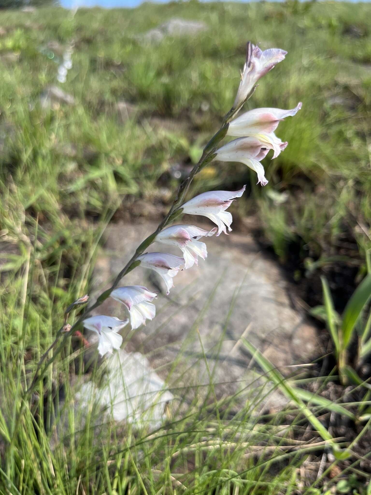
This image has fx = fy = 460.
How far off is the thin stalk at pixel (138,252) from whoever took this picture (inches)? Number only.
11.2

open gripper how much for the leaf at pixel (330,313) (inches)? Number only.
0.3

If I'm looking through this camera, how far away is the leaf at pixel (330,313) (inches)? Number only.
19.7

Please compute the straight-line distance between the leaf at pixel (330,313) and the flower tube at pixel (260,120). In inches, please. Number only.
11.6

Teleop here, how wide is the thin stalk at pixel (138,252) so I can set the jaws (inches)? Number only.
0.2

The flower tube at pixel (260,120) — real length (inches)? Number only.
1.7

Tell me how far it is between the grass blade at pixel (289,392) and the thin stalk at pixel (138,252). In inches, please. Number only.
8.3

